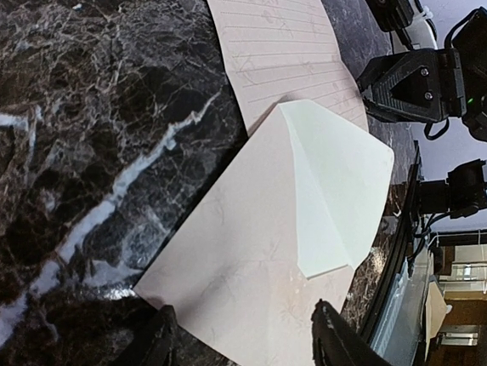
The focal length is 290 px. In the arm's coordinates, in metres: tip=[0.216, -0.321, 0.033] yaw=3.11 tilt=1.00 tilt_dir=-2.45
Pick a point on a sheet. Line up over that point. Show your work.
Sheet: pixel (279, 46)
Going straight down, the gripper lands at: (204, 305)
Gap right in the image: about 0.059 m
Gap up in the image: about 0.138 m
Image right, in the arm's axes = (cos(yaw), sin(yaw)) = (cos(3.11), sin(3.11)) = (-1.000, 0.032)
Image up, in the arm's axes = (-sin(yaw), cos(yaw)) = (-0.032, -1.000)
Move = gap right * image right + gap up * image up = 0.059 * (-1.000, 0.032) + 0.138 * (-0.032, -1.000) = (-0.063, -0.136) m
Goal = tip + move = (0.216, -0.321) + (-0.063, -0.136) = (0.153, -0.457) m
Distance to move = sqrt((-0.063)^2 + (-0.136)^2) = 0.150 m
Lined up to begin with (within 0.02 m)? 0.150 >= 0.02, so no
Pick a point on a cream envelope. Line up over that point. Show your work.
Cream envelope: pixel (275, 240)
Going straight down, the gripper lands at: (204, 305)
Gap right in the image: about 0.044 m
Gap up in the image: about 0.023 m
Image right, in the arm's axes = (cos(yaw), sin(yaw)) = (cos(3.11), sin(3.11)) = (-1.000, 0.032)
Image up, in the arm's axes = (-sin(yaw), cos(yaw)) = (-0.032, -1.000)
Move = gap right * image right + gap up * image up = 0.044 * (-1.000, 0.032) + 0.023 * (-0.032, -1.000) = (-0.045, -0.022) m
Goal = tip + move = (0.216, -0.321) + (-0.045, -0.022) = (0.171, -0.343) m
Distance to move = sqrt((-0.045)^2 + (-0.022)^2) = 0.050 m
Lined up to begin with (within 0.02 m)? 0.050 >= 0.02, so no
